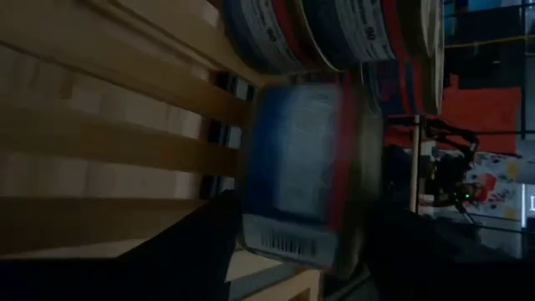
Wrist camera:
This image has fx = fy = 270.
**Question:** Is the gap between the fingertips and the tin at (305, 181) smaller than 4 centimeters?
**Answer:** Yes

